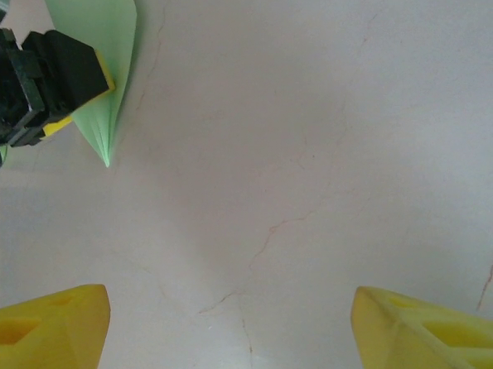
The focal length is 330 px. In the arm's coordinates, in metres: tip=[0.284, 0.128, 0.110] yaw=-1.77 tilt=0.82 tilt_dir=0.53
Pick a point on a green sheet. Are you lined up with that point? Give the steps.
Green sheet: pixel (98, 16)
Where the gripper would land if it went straight down: (337, 265)
Gap right in the picture ≈ -0.230 m
Gap up in the picture ≈ 0.231 m
Picture right, in the arm's axes = (cos(yaw), sin(yaw)) = (cos(-1.77), sin(-1.77)) = (-0.198, -0.980)
Picture up, in the arm's axes = (-sin(yaw), cos(yaw)) = (0.980, -0.198)
Move = gap right * picture right + gap up * picture up = -0.230 * (-0.198, -0.980) + 0.231 * (0.980, -0.198) = (0.272, 0.180) m
New position = tip + move = (0.284, 0.128) + (0.272, 0.180) = (0.556, 0.308) m
Length of the move = sqrt(0.272^2 + 0.180^2) = 0.326 m
Lined up (within 0.02 m)? 0.326 >= 0.02, so no
